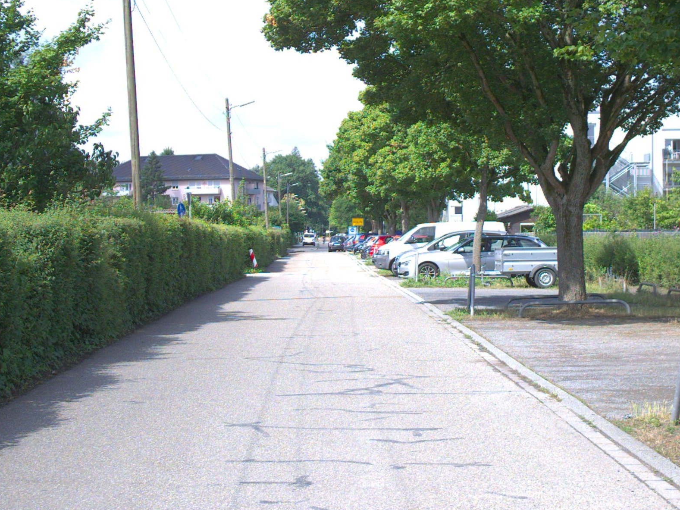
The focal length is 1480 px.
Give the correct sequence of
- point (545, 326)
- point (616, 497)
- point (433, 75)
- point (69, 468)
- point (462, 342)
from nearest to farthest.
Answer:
point (616, 497), point (69, 468), point (462, 342), point (545, 326), point (433, 75)

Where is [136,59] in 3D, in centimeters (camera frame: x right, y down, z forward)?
(-396, -378, 2872)

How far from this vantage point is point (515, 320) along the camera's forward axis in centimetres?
2433

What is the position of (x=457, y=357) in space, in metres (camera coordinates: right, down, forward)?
(1.40, 1.21, 17.64)

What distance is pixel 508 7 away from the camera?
21025 millimetres

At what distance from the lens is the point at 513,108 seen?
25336 millimetres

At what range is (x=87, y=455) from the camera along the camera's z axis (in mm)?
9836

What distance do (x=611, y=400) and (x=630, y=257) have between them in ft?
103

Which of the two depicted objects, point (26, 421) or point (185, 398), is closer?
point (26, 421)

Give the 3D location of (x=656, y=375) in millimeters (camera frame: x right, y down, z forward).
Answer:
(3290, 1248, 15399)

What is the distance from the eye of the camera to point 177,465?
9.51 meters

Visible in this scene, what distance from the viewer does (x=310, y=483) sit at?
900 cm

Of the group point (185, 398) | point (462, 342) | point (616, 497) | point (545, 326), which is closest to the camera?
point (616, 497)

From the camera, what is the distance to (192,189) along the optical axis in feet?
187

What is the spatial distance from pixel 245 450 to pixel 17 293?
413 cm

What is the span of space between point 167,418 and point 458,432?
7.79ft

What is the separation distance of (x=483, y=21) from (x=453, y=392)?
8177mm

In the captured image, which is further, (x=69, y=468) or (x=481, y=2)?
(x=481, y=2)

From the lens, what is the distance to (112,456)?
32.3ft

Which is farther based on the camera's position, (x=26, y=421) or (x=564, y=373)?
(x=564, y=373)

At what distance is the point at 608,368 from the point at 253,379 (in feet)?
13.0

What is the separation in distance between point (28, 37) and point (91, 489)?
53.0 ft

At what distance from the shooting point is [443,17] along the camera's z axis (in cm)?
2038
